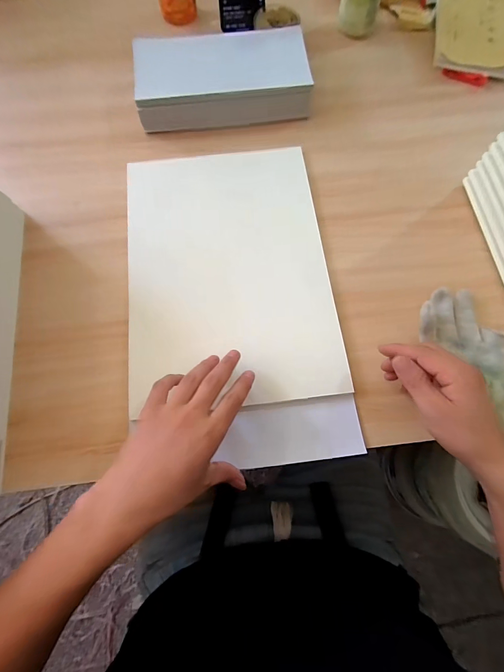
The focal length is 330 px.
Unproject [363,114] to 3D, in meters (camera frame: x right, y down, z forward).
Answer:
(0.177, -0.353, 0.531)

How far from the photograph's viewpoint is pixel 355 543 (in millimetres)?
462

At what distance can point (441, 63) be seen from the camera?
1.776ft

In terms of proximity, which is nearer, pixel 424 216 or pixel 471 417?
pixel 471 417

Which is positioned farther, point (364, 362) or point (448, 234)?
point (448, 234)

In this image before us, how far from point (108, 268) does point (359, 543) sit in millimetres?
513

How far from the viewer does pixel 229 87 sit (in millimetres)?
498

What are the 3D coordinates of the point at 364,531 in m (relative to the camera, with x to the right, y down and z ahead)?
(0.163, 0.283, 0.481)

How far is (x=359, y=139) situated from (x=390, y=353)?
0.362 metres

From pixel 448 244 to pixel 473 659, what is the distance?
121.8cm

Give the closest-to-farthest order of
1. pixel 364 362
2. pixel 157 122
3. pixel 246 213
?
pixel 364 362 → pixel 246 213 → pixel 157 122

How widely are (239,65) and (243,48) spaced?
0.035m

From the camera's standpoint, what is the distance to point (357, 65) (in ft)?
1.820

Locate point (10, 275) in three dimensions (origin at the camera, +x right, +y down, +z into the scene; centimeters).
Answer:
(-31.2, -7.9, 42.9)

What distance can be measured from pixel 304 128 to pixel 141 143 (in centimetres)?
25.6

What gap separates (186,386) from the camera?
0.330 m

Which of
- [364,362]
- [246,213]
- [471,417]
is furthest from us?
[246,213]

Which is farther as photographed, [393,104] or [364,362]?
[393,104]

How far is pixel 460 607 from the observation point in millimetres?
978

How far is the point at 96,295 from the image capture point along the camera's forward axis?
0.439m

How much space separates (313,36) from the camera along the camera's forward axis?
577 mm

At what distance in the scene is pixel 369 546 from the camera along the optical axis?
459mm

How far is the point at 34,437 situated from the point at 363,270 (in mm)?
457
